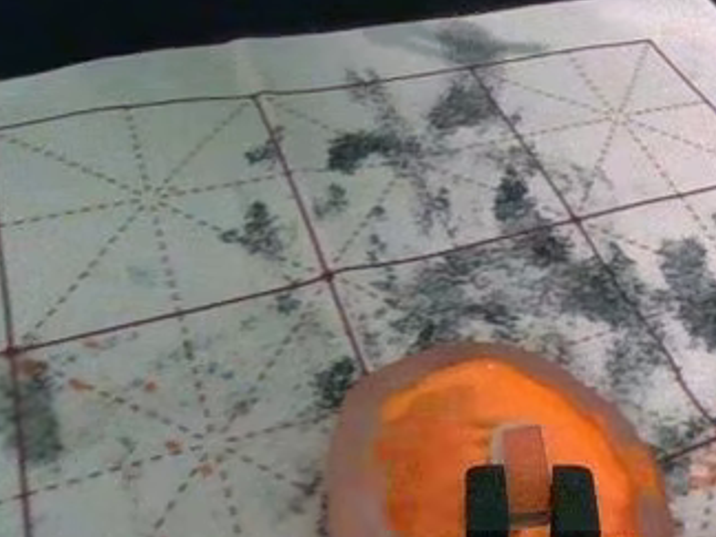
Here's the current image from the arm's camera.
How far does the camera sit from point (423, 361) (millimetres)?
265 millimetres

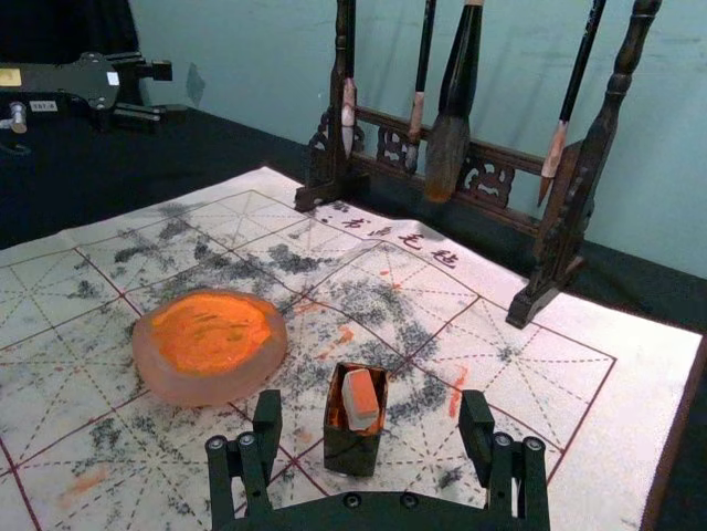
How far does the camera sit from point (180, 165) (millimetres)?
567 millimetres

